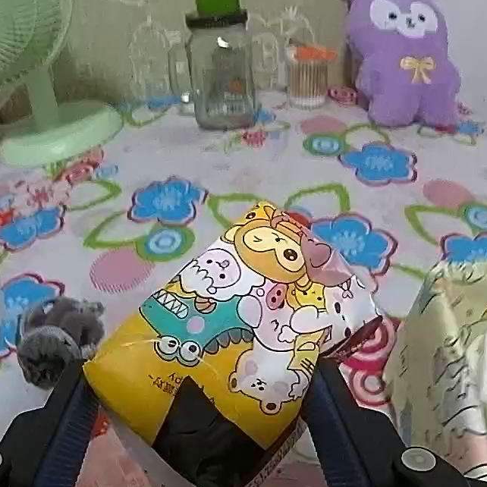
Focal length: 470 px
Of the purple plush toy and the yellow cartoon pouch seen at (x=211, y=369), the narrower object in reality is the yellow cartoon pouch.
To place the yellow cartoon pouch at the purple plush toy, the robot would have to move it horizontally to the right in the image.
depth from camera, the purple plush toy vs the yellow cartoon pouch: farther
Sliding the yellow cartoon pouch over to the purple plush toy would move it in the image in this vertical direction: up.
